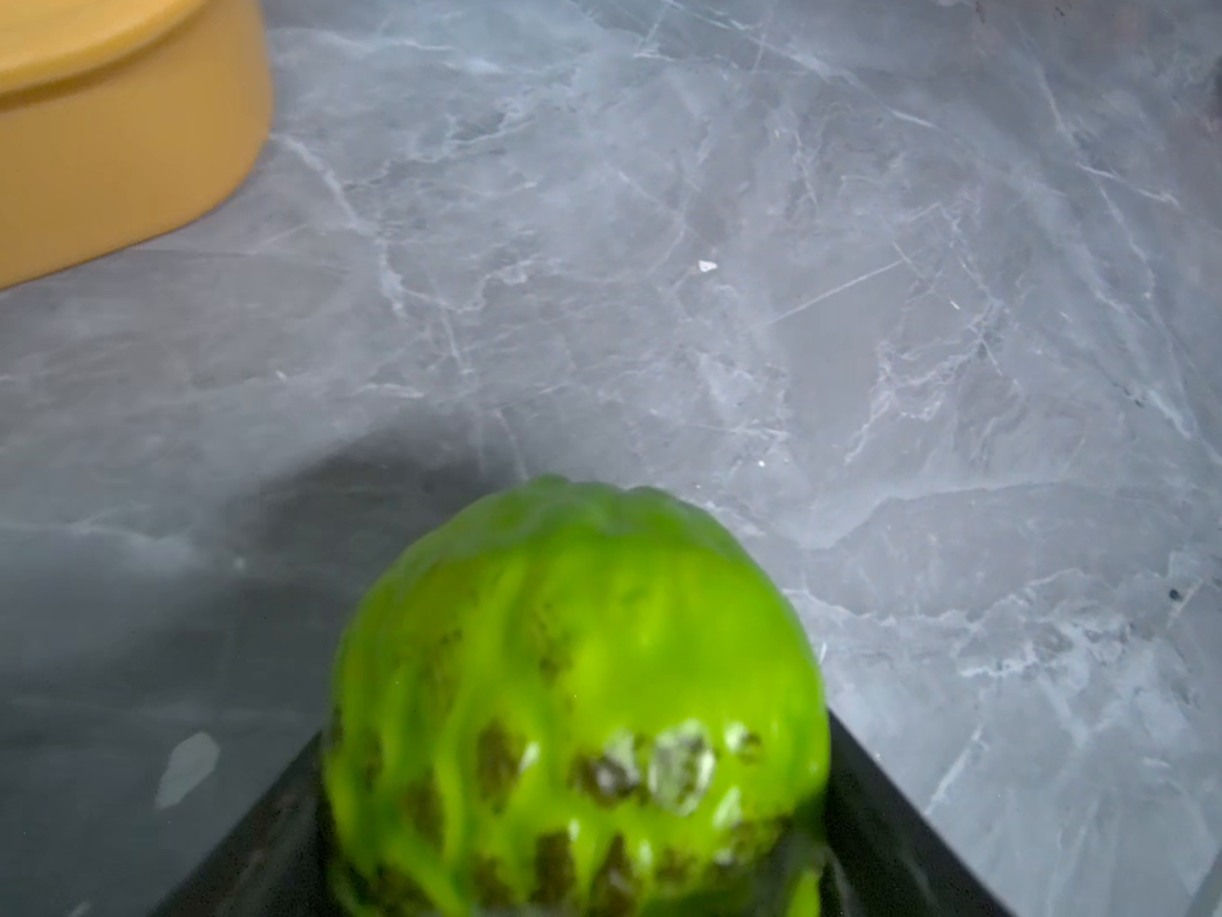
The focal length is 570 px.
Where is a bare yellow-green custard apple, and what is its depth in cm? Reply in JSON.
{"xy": [579, 730], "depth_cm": 5.7}
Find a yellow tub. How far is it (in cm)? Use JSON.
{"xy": [39, 81], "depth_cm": 9.5}
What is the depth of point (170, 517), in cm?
12.7
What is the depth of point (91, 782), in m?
0.111
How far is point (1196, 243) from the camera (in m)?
0.271
